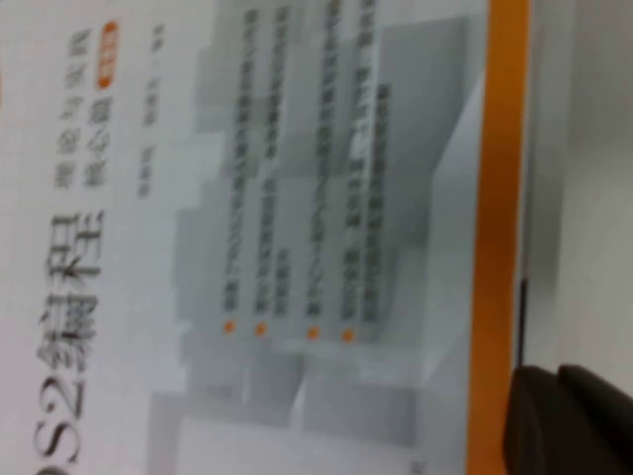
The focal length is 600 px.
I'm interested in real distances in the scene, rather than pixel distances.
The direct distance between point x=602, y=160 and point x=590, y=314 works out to 2.2 inches.
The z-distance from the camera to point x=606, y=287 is 8.5 inches.
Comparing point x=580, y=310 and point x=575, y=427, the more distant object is point x=580, y=310.
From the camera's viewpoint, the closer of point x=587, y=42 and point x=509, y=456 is point x=509, y=456.
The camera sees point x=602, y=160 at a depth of 8.6 inches.
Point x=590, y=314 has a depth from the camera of 8.5 inches.
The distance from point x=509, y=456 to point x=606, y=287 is 4.8 inches.
